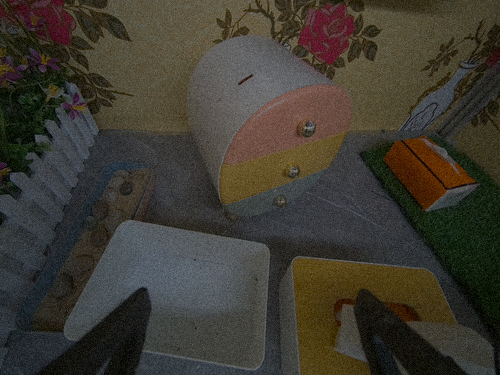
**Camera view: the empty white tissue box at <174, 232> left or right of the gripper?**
Left

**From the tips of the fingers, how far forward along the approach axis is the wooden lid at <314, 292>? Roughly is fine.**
Approx. 12 cm

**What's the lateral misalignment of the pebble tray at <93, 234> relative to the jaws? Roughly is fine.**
24 cm to the left

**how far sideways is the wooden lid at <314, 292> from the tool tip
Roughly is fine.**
8 cm to the right

